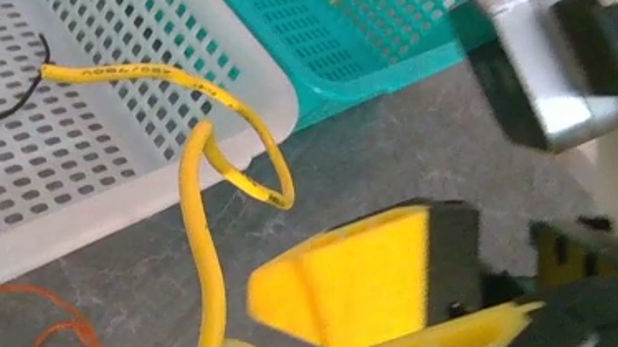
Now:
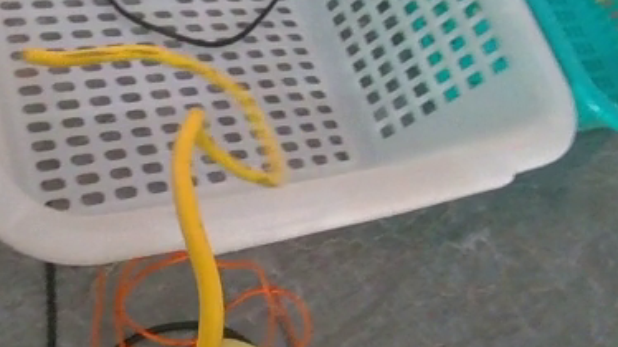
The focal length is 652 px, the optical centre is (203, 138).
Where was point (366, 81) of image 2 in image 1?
[140, 116]
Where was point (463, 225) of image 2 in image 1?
[260, 215]
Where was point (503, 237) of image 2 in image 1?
[296, 215]
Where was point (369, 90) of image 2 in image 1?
[145, 122]
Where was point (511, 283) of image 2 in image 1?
hidden
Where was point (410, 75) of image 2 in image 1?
[172, 100]
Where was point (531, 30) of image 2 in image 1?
[247, 39]
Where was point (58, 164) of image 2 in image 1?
out of view
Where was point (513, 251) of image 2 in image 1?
[308, 225]
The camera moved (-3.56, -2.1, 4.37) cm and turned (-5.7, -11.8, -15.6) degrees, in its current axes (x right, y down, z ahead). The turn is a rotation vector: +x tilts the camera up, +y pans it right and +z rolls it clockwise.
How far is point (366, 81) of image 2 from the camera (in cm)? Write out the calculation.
Match in image 1: (140, 116)
Lens distortion: small
Corrected for the turn = (140, 116) rotated by (5.7, 11.8, 15.6) degrees = (291, 53)
Shift in x = 291 - 366 = -75 px
Pixels from centre = 291 - 203 = 88 px
Depth = (focal length · move right - pixels from centre · move ahead) / shift = (652 · (-3.56) - 88 · 4.37) / (-75) = (-2321.12 - 384.56) / (-75) = -2705.68 / (-75) = 36.1 cm
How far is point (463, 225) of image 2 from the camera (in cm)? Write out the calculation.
Match in image 1: (260, 215)
Lens distortion: small
Corrected for the turn = (260, 215) rotated by (5.7, 11.8, 15.6) degrees = (382, 183)
Shift in x = 382 - 463 = -81 px
Pixels from centre = 382 - 203 = 179 px
Depth = (focal length · move right - pixels from centre · move ahead) / shift = (652 · (-3.56) - 179 · 4.37) / (-81) = (-2321.12 - 782.23) / (-81) = -3103.35 / (-81) = 38.3 cm
